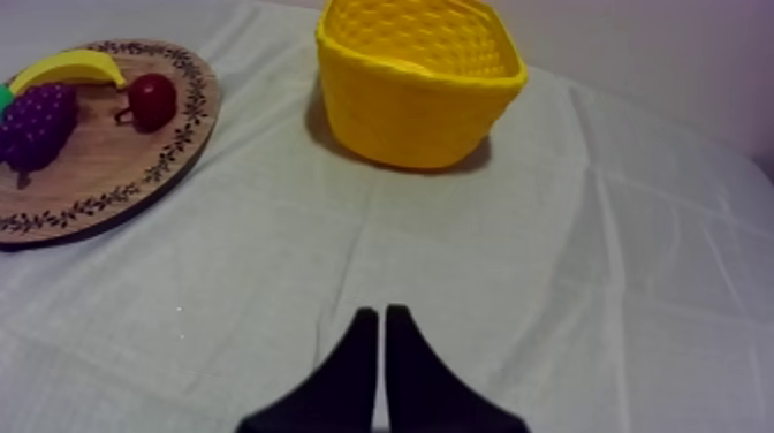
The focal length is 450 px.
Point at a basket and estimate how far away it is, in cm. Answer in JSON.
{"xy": [412, 98], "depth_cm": 32.1}
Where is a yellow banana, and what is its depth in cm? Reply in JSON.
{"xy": [78, 67], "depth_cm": 36.0}
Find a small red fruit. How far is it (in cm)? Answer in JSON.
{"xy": [151, 92], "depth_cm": 33.3}
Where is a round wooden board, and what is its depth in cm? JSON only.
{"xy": [119, 166], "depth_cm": 31.8}
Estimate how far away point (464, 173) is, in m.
0.407
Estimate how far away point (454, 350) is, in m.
0.285
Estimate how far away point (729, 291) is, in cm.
38.7
